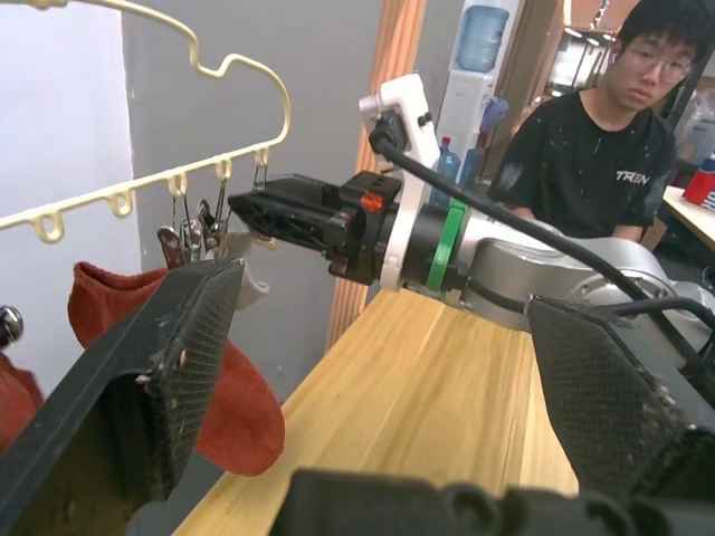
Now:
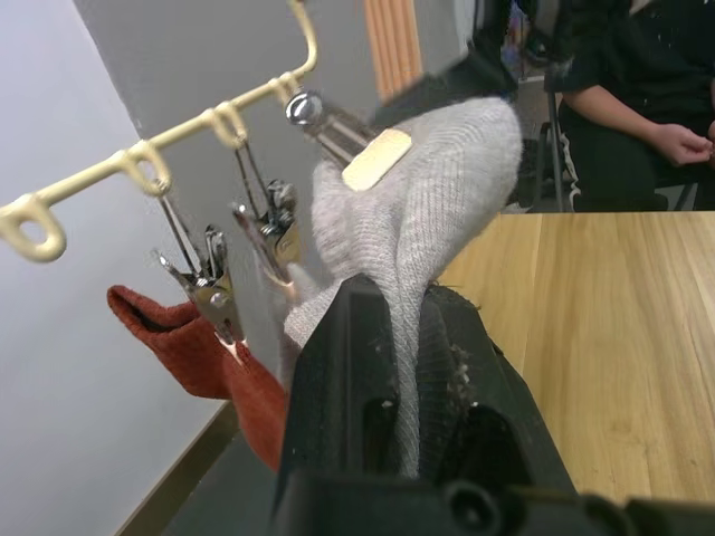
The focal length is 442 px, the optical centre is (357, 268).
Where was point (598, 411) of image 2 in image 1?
[429, 461]
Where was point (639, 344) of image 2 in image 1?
[475, 423]
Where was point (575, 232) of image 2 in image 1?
[463, 328]
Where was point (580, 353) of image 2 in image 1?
[432, 417]
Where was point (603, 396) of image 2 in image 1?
[436, 452]
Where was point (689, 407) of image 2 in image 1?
[489, 474]
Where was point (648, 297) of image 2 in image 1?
[494, 392]
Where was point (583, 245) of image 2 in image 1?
[466, 339]
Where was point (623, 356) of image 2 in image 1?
[461, 429]
